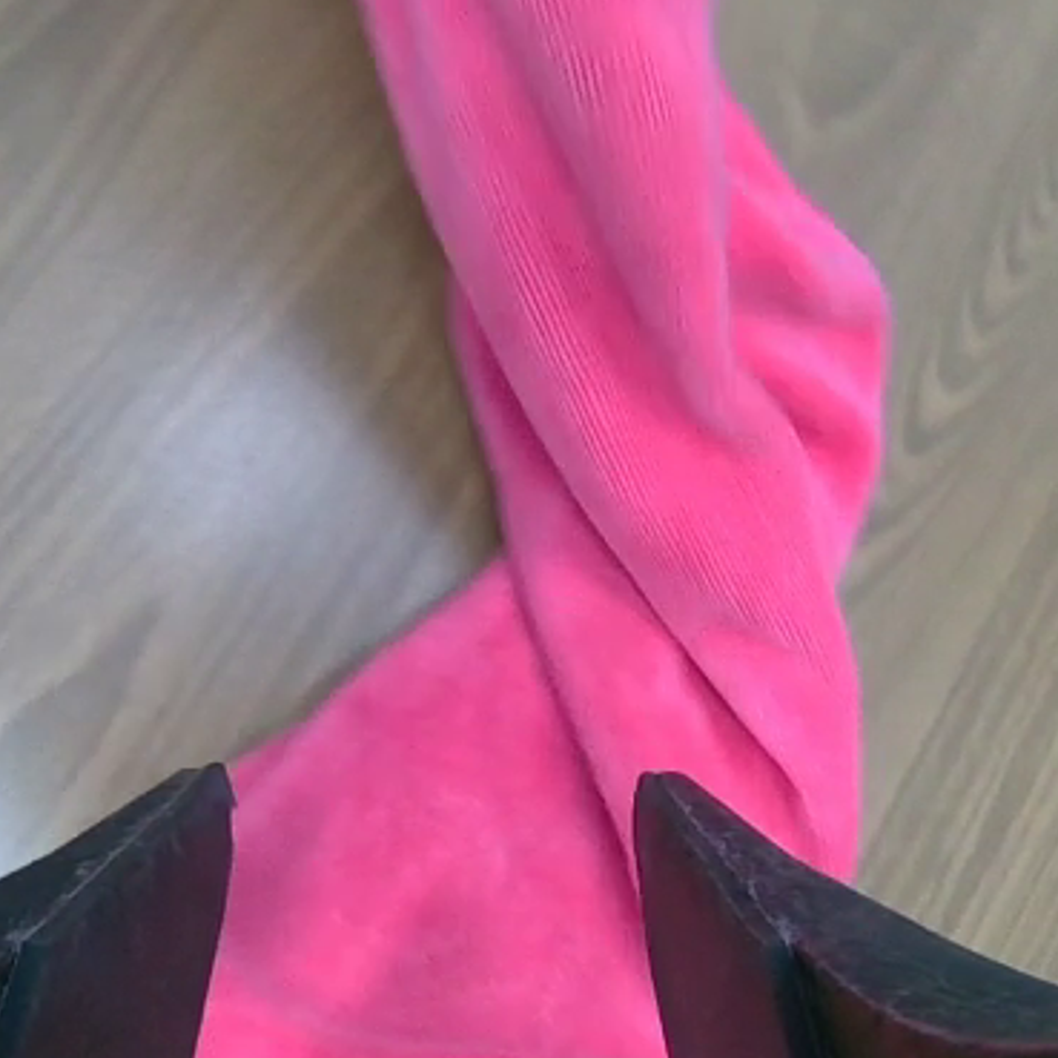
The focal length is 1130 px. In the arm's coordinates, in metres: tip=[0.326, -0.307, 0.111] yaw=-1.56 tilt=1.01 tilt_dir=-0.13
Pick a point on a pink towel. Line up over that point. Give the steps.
Pink towel: pixel (431, 1019)
Where the gripper would land: (359, 789)
Gap right in the picture ≈ 0.015 m
Gap up in the picture ≈ -0.045 m
Picture right, in the arm's axes = (cos(yaw), sin(yaw)) = (cos(-1.56), sin(-1.56)) = (0.011, -1.000)
Picture up, in the arm's axes = (-sin(yaw), cos(yaw)) = (1.000, 0.011)
Move = gap right · picture right + gap up · picture up = 0.015 · (0.011, -1.000) + (-0.045) · (1.000, 0.011) = (-0.045, -0.015) m
Target = tip + move = (0.326, -0.307) + (-0.045, -0.015) = (0.281, -0.322) m
Distance to move = √((-0.045)² + (-0.015)²) = 0.047 m
Lined up before the move (within 0.02 m)? 0.047 ≥ 0.02, so no
